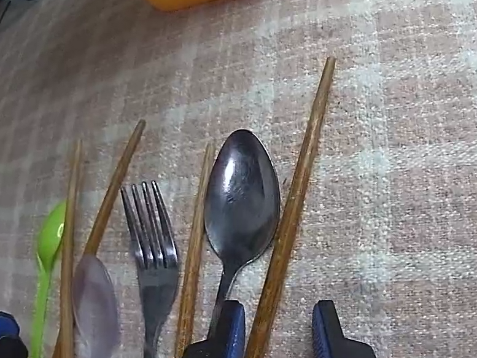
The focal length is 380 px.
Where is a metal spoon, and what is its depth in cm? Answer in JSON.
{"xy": [243, 184], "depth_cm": 14.1}
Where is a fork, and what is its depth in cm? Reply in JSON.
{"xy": [151, 234], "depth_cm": 16.1}
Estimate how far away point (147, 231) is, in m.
0.161
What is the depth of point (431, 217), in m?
0.125
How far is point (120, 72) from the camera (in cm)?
21.4
